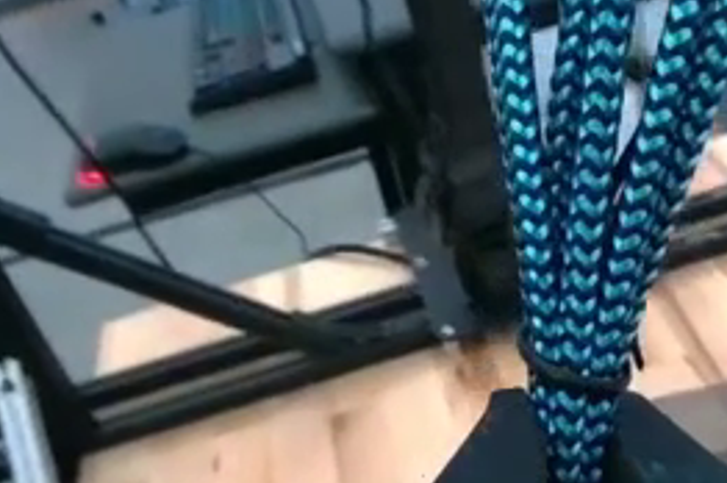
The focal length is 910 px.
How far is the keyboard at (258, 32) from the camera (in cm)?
117.6
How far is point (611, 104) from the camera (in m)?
0.09
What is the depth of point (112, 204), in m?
0.98
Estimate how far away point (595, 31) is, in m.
0.09
